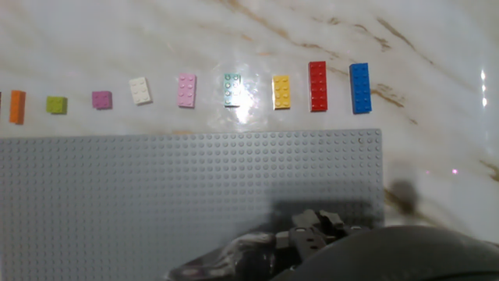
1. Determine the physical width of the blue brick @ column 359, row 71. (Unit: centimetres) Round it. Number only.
2
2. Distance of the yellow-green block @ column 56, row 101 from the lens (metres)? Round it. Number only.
0.35
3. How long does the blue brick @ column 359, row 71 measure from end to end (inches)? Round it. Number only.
2
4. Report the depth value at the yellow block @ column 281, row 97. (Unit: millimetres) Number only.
346
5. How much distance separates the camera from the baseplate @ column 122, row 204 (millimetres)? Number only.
348
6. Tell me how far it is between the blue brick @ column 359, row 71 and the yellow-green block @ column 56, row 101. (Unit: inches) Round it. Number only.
12
